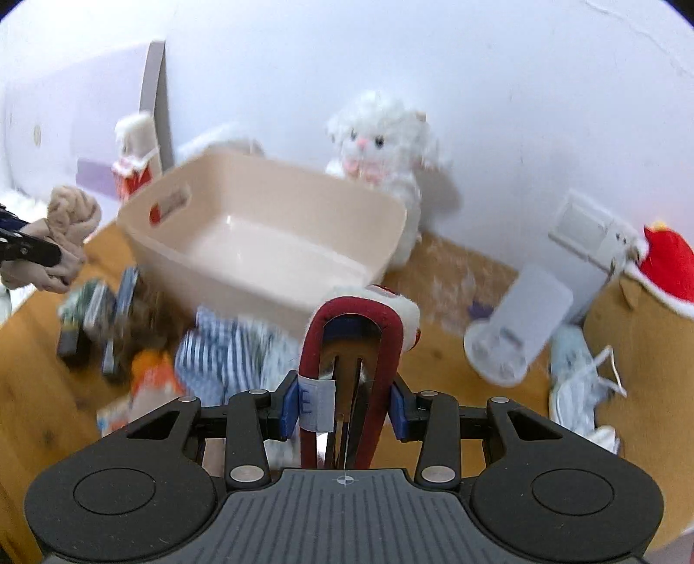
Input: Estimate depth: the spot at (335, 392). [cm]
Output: 10.9cm
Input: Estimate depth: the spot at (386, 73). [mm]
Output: 373mm
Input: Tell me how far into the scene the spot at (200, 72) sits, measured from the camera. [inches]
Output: 20.1in
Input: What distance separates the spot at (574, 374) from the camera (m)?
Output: 0.342m
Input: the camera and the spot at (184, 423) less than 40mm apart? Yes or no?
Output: no
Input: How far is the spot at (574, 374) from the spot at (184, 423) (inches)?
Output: 17.4in
